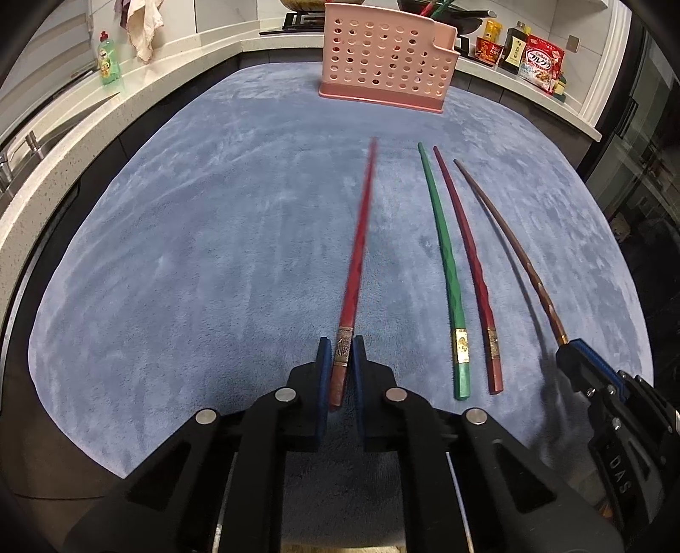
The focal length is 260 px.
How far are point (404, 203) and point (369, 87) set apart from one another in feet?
0.731

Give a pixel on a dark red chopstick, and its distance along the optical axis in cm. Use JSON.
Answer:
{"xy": [477, 271], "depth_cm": 16.1}

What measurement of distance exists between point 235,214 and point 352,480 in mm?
178

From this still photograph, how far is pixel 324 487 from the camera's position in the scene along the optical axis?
9.3cm

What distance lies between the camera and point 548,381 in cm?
12.5

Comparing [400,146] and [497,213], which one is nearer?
[497,213]

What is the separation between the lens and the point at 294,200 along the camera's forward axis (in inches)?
7.14

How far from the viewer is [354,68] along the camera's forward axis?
0.867 ft

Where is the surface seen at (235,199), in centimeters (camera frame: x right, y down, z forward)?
(-7.9, -5.7, 17.9)

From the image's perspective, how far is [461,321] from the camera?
0.456 ft

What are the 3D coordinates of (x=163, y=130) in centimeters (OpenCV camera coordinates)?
(-23.5, -19.2, 24.7)

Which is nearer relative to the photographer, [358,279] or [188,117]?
[358,279]

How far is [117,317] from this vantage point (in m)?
0.123

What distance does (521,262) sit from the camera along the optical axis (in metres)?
0.169

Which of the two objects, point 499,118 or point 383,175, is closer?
point 383,175

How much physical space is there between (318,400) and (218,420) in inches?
1.24

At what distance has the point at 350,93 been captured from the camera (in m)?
0.297

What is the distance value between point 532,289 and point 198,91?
642 millimetres

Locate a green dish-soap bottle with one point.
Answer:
(109, 59)

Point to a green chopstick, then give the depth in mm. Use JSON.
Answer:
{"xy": [444, 259], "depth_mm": 164}
